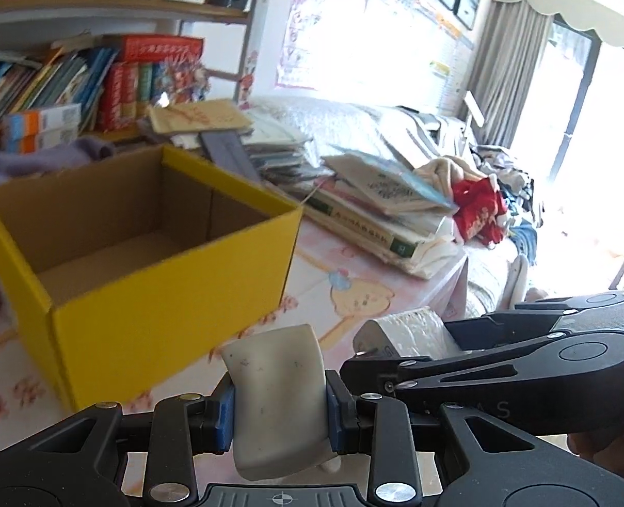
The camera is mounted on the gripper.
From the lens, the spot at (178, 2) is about 61.1 cm away.
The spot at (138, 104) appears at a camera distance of 79.8 cm.
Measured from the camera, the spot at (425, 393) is 11.8 cm away.
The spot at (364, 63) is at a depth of 174.6 cm.
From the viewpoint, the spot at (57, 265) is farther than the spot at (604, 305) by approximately 21.1 cm.
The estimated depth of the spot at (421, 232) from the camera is 58.4 cm.
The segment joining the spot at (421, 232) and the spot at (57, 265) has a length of 50.9 cm.
